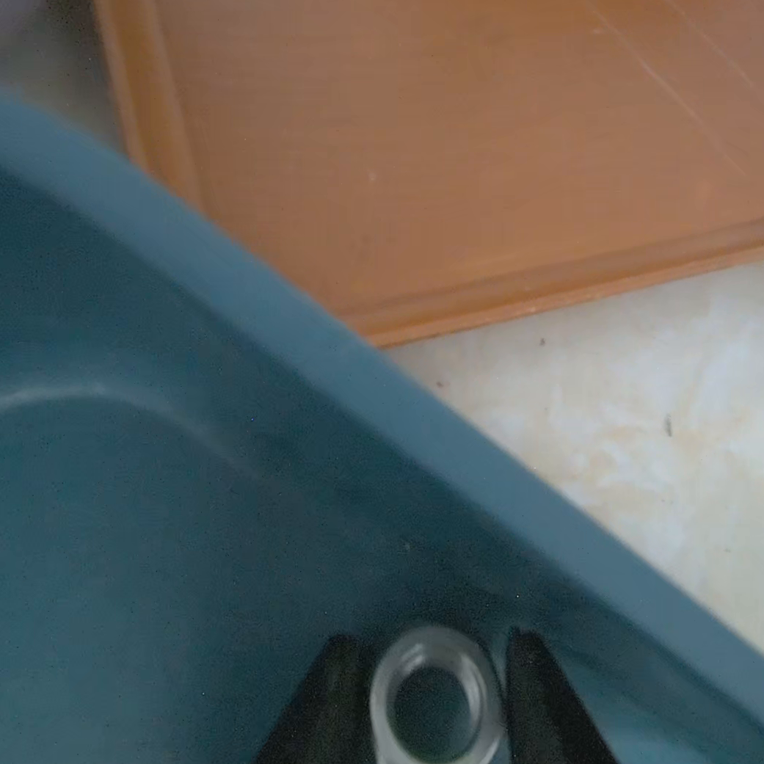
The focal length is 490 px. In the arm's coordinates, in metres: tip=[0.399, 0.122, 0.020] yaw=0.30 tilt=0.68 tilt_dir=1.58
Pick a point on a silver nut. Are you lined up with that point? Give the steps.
Silver nut: at (429, 702)
Spot straight below the gripper: (437, 644)
Error right in the image ≈ -0.001 m
Error up in the image ≈ -0.010 m
Image right, in the arm's axes = (cos(yaw), sin(yaw)) = (cos(0.30), sin(0.30)) = (0.955, 0.296)
Image up, in the arm's axes = (-sin(yaw), cos(yaw)) = (-0.296, 0.955)
Move = error right * image right + error up * image up = -0.001 * (0.955, 0.296) + (-0.010) * (-0.296, 0.955) = (0.002, -0.010) m
New position = tip + move = (0.399, 0.122) + (0.002, -0.010) = (0.401, 0.112) m
Length of the move = sqrt(0.002^2 + (-0.010)^2) = 0.010 m
Lined up (within 0.02 m)? 0.010 < 0.02, so yes
